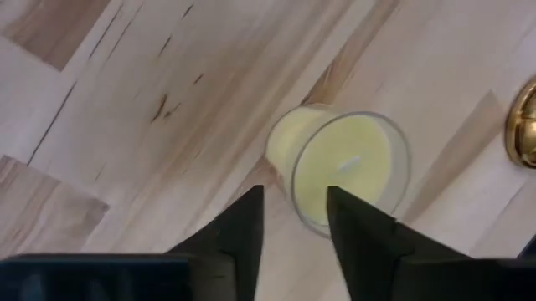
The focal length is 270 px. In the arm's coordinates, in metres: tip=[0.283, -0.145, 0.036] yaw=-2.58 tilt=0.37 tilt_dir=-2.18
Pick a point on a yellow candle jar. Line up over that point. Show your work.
Yellow candle jar: pixel (340, 167)
Where the gripper would land: (295, 200)
Gap right in the image ≈ 0.016 m
Gap up in the image ≈ 0.015 m
Image right, in the arm's axes = (cos(yaw), sin(yaw)) = (cos(-2.58), sin(-2.58)) = (-0.846, -0.533)
Image up, in the arm's axes = (-sin(yaw), cos(yaw)) = (0.533, -0.846)
Move = gap right × image right + gap up × image up = 0.016 × (-0.846, -0.533) + 0.015 × (0.533, -0.846) = (-0.006, -0.021) m
New position = tip + move = (0.283, -0.145) + (-0.006, -0.021) = (0.277, -0.166) m
Length of the move = √((-0.006)² + (-0.021)²) = 0.022 m
Lined up before the move (within 0.02 m)? 0.022 ≥ 0.02, so no
